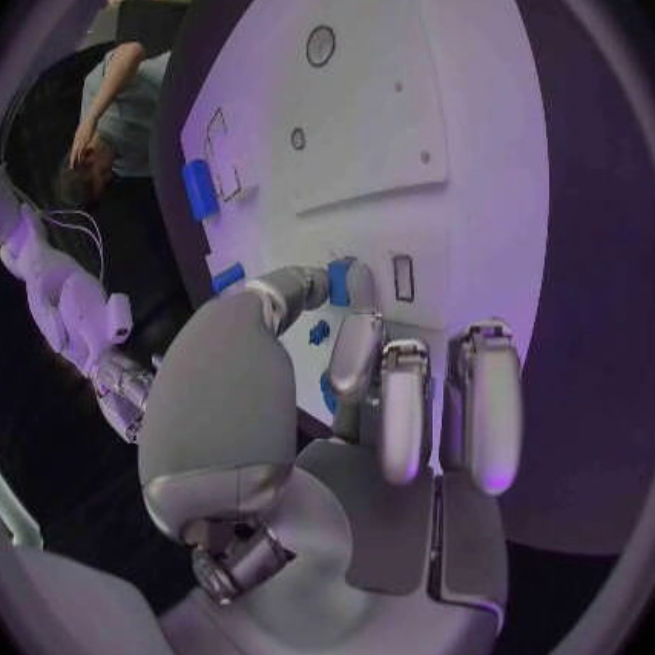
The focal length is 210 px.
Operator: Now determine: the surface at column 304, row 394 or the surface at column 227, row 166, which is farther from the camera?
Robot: the surface at column 304, row 394
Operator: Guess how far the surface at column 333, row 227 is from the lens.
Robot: 14.2 centimetres
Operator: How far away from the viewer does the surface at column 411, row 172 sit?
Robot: 9.2 centimetres
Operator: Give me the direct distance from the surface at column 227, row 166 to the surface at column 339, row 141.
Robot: 12.1 centimetres
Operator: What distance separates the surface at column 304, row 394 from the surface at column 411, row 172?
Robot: 27.9 centimetres
